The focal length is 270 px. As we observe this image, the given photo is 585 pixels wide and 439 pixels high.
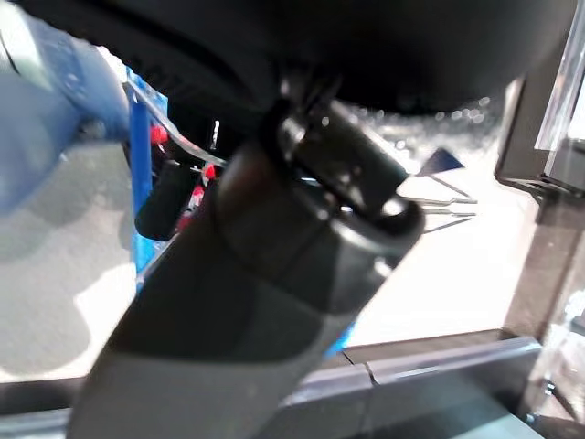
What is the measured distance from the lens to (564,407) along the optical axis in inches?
40.35

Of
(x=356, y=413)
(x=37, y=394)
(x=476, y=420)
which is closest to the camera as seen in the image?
(x=37, y=394)

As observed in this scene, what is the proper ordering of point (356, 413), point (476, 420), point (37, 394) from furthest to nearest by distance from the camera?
point (476, 420)
point (356, 413)
point (37, 394)

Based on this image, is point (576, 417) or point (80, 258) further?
point (576, 417)

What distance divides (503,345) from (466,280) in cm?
25.4

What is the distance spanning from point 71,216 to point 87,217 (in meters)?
0.022

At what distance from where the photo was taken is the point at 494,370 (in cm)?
88.8

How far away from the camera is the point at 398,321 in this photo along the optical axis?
0.847m

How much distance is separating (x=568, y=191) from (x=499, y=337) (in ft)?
1.817

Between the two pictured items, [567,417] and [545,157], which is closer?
[545,157]

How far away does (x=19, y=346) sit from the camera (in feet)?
1.541

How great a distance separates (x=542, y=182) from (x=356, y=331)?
2.165 ft

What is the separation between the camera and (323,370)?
2.111 ft

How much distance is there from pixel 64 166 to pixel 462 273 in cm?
107.6

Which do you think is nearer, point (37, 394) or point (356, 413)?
point (37, 394)

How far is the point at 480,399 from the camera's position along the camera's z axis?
2.954ft

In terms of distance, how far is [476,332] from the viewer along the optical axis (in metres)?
1.026

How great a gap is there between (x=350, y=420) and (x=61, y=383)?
602mm

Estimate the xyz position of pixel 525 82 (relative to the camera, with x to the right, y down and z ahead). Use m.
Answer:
(0.679, -0.442, 0.793)

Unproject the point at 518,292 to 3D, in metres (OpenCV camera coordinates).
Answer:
(0.887, 0.231, 1.079)

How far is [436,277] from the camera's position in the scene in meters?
0.870

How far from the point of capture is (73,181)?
0.447 m

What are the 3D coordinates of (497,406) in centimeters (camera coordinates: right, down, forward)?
(73.0, 61.9, 97.2)
